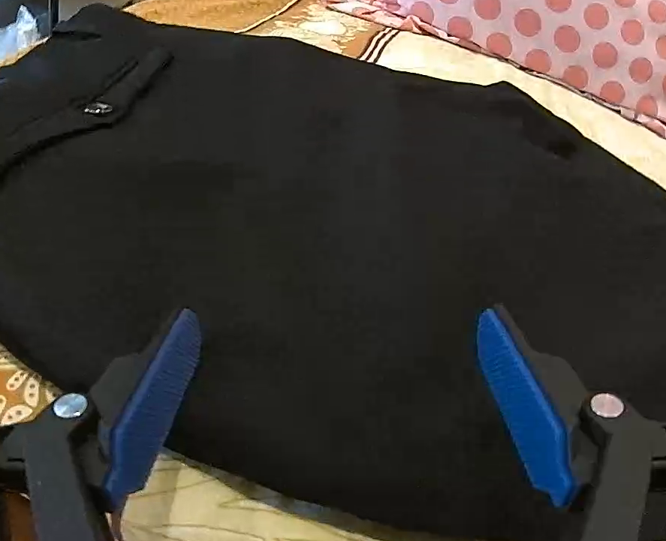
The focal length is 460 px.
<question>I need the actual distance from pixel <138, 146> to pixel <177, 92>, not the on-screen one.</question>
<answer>49 millimeters</answer>
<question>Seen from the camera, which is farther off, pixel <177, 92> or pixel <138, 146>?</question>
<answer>pixel <177, 92></answer>
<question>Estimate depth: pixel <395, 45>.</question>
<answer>368 millimeters</answer>
